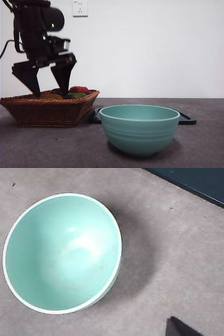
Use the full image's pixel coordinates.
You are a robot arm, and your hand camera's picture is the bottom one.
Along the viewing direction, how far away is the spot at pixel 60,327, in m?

0.365 meters

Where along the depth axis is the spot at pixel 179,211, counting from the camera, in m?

0.375 meters

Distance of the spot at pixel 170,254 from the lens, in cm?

36.4 centimeters

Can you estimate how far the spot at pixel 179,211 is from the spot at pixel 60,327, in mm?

172 millimeters

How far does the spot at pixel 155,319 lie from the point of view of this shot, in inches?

13.7 inches

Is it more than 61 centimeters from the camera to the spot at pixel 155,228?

no

